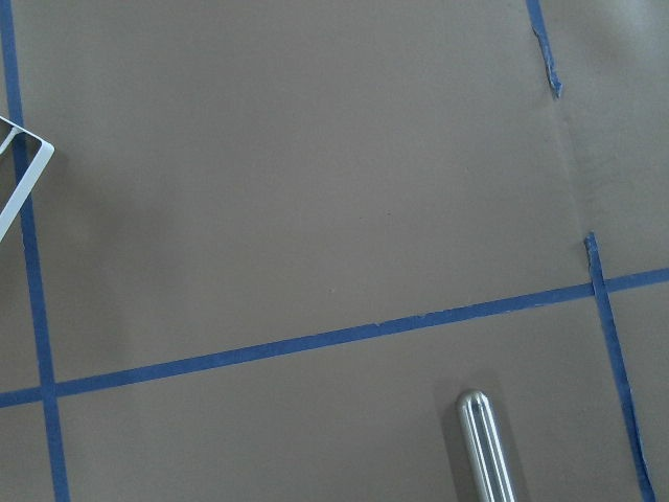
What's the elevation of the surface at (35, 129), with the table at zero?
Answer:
It's 0 mm up.
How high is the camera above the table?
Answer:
It's 353 mm up.
